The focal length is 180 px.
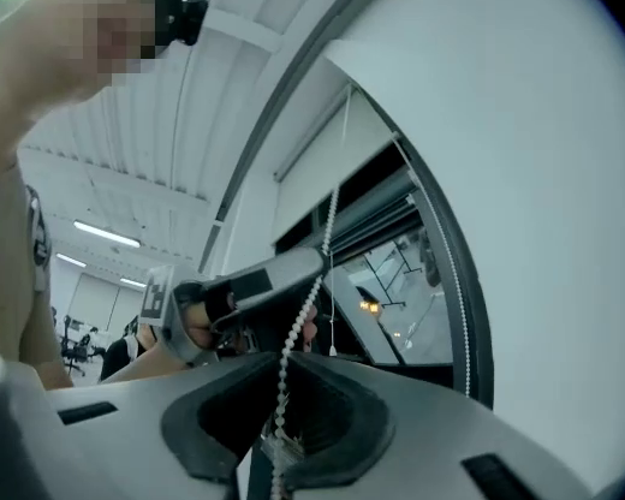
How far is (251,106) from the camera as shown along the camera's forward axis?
91.6 centimetres

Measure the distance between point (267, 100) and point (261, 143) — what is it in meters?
0.327

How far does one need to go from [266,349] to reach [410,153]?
0.545m

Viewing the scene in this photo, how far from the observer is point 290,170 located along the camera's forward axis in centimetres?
115.1

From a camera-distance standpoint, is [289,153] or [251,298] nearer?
[251,298]

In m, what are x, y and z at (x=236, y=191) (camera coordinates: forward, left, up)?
(1.643, 0.730, 0.586)

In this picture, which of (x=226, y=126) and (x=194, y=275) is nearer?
(x=194, y=275)

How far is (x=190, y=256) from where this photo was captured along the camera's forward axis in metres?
2.999

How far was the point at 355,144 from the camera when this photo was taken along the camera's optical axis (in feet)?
2.141

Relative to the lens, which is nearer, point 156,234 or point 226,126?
point 226,126

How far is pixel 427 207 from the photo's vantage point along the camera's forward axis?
1.316 ft

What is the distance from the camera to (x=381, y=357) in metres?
1.120

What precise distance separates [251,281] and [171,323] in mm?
88

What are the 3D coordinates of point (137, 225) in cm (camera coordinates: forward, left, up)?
(208.0, 273.0, 45.8)

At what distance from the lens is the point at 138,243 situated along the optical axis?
1944mm

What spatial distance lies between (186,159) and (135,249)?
8.428ft

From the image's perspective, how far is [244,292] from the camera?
0.425 ft
